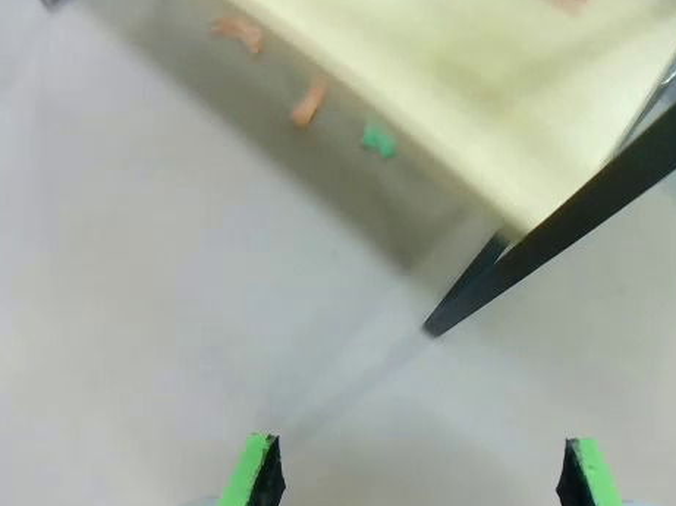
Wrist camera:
- The point at [151, 386] — depth in centimeters?
= 29.7
- What is the depth value of the point at [606, 43] in centimeters?
= 18.5
- Find the depth of the point at [173, 13]. (in centimeters)
= 37.0
- How far from the camera would you say the point at [377, 170] is in centimeters?
= 34.1
- How far is the point at [188, 28] away from the point at [9, 9] in centimeters?
= 18.2
- Estimate the distance from the camera to the point at [489, 97]. (in centimeters)
= 17.3
